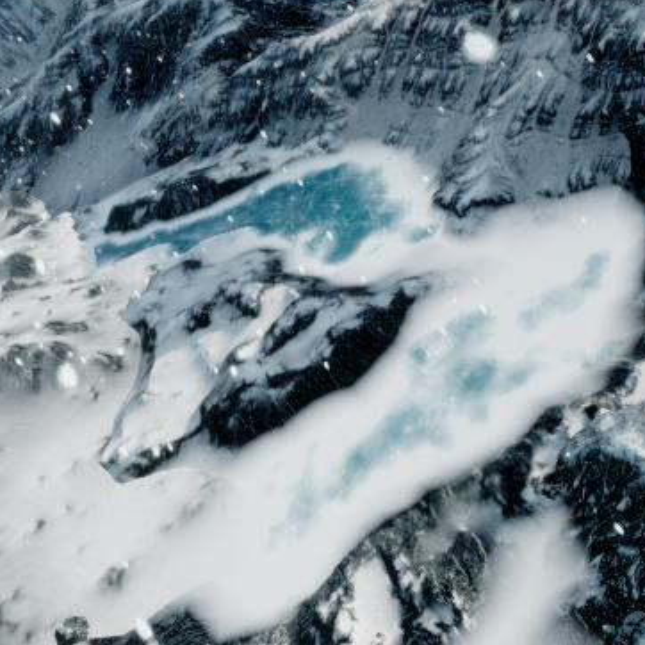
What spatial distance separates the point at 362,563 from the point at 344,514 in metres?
0.89

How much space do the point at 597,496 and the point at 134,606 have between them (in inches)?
164

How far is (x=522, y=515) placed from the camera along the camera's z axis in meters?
4.13

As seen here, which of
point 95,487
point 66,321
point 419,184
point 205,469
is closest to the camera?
point 205,469

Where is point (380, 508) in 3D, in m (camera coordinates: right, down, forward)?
(0.53, 1.57, 4.99)

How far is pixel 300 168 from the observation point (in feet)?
34.5

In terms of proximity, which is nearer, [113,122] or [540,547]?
[540,547]

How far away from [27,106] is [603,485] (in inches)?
807

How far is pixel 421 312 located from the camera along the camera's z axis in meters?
6.24

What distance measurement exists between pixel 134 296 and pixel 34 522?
399 cm

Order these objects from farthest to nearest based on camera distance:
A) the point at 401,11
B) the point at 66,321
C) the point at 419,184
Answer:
the point at 401,11 > the point at 66,321 > the point at 419,184

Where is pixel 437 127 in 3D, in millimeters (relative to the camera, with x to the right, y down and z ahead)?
(1788, -3007, 8373)

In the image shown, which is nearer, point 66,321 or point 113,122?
point 66,321

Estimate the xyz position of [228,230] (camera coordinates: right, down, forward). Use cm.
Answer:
(-160, -169, 1060)

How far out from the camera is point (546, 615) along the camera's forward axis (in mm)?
3753

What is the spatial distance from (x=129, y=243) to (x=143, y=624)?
27.6 feet

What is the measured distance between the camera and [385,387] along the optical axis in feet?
19.5

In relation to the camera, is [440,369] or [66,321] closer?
[440,369]

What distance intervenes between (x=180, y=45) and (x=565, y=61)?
11.6m

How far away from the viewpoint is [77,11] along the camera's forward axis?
74.3 ft

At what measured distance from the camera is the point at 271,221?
10.1m

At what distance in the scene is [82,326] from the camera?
361 inches

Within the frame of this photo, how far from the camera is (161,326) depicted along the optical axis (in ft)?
27.9
